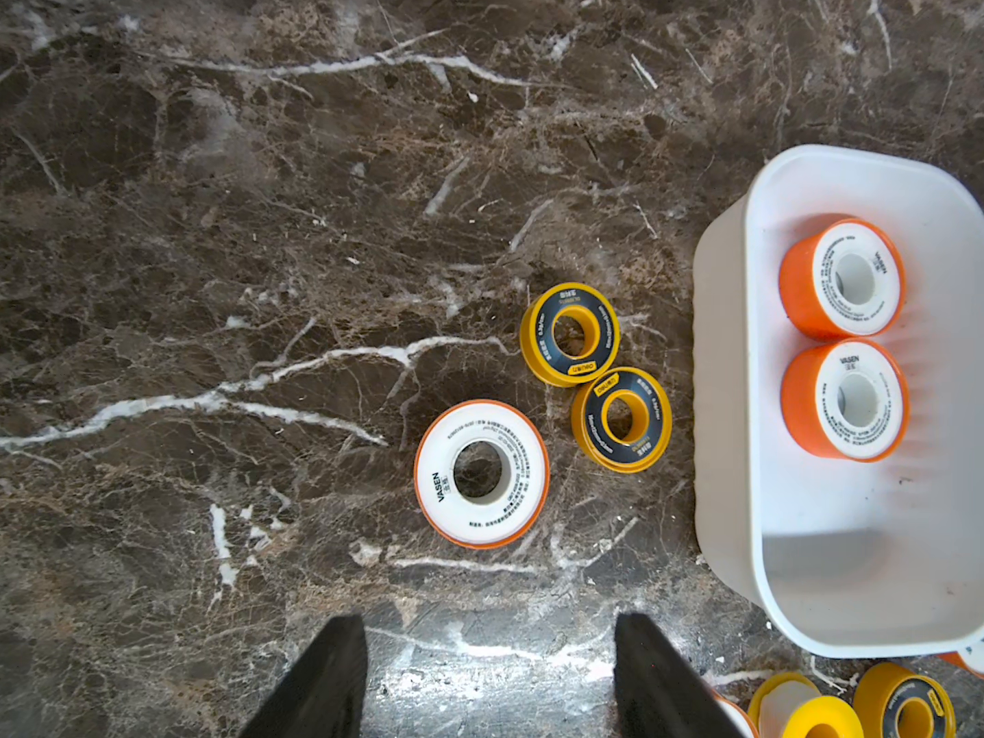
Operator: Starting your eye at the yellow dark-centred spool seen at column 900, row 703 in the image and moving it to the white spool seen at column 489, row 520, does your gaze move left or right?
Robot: left
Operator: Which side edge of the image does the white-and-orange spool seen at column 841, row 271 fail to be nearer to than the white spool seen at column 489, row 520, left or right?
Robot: left
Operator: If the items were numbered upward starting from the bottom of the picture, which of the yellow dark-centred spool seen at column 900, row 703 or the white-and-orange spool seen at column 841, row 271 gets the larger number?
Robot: the white-and-orange spool
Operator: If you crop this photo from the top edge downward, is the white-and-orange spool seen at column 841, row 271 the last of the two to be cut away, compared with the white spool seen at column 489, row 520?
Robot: no
